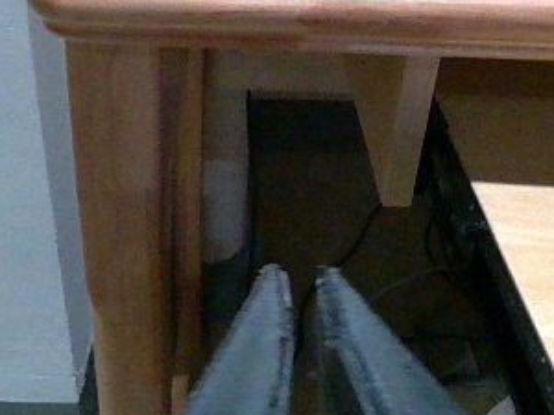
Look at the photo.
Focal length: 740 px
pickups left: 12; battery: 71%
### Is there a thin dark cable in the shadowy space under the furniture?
Yes, there is.

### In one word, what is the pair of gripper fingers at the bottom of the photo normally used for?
Grasping

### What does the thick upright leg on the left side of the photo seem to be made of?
It seems to be made of wood.

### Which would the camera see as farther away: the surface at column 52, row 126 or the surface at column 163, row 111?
surface at column 52, row 126

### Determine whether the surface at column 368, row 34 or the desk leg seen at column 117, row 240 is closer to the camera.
surface at column 368, row 34

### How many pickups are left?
There are 12 pickups left.

